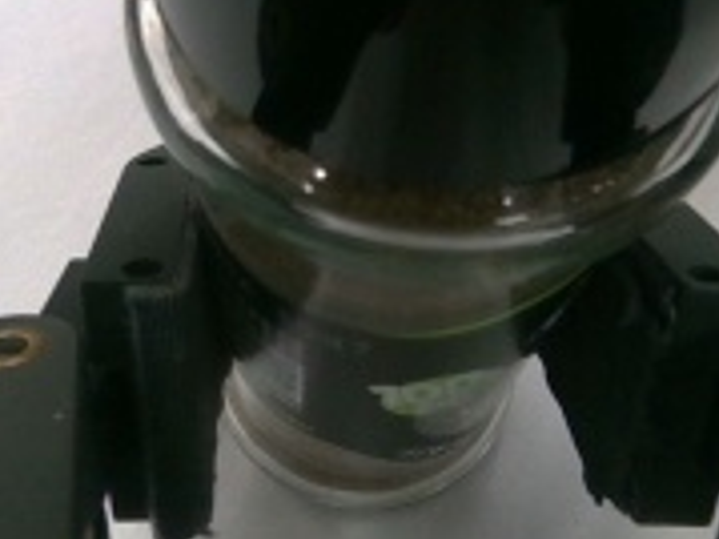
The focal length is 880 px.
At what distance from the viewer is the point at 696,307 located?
0.201 feet

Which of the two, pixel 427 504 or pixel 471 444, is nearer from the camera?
pixel 471 444

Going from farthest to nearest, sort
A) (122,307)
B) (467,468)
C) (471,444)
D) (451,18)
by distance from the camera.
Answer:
(467,468), (471,444), (122,307), (451,18)

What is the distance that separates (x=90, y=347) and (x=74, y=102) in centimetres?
10.0

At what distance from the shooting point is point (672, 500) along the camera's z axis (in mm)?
66

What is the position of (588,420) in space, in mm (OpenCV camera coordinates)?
(19, 13, 74)

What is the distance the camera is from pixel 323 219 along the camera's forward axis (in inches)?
1.88

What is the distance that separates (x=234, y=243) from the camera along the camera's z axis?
0.059 metres

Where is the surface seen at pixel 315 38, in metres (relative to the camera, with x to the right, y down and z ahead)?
(-0.002, -0.010, 0.038)

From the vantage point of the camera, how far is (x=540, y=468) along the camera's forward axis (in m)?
0.124

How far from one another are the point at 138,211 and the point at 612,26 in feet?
0.147

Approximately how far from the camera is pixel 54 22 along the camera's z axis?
6.14 inches

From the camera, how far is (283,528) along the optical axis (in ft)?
0.387

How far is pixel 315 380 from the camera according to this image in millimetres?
72

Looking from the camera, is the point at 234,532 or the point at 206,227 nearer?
the point at 206,227

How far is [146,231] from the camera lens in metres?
0.066

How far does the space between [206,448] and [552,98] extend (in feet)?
0.131

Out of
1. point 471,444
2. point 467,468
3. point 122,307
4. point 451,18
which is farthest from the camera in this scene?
point 467,468

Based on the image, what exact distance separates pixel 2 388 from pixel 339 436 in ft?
0.132

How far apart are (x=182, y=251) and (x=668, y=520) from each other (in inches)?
1.68

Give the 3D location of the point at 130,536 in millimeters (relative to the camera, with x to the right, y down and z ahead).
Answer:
(-31, 36, 116)

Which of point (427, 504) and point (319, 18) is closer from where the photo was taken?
point (319, 18)

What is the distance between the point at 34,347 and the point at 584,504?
0.090m
